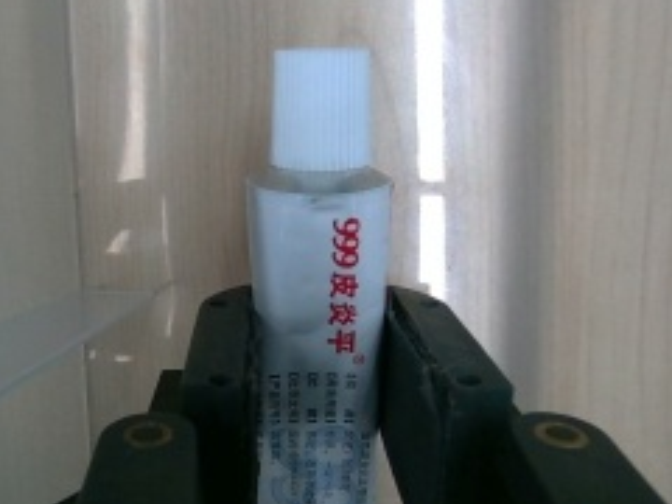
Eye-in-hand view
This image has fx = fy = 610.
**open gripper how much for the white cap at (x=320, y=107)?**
1.4 cm.

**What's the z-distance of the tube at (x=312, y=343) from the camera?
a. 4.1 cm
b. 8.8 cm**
b. 8.8 cm

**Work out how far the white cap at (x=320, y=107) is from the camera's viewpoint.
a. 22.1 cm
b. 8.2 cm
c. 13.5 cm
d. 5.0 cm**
b. 8.2 cm

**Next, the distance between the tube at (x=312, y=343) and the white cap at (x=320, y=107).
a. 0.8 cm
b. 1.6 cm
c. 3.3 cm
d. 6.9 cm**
c. 3.3 cm

